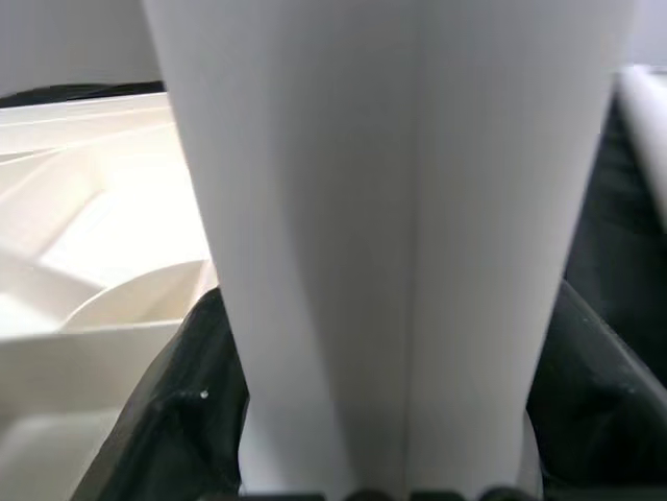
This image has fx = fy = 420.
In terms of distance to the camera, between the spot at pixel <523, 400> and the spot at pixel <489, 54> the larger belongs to the spot at pixel <523, 400>.
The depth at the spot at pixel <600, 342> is 2 inches.
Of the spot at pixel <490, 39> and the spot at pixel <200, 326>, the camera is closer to the spot at pixel <490, 39>.
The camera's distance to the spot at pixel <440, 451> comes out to 2 inches.
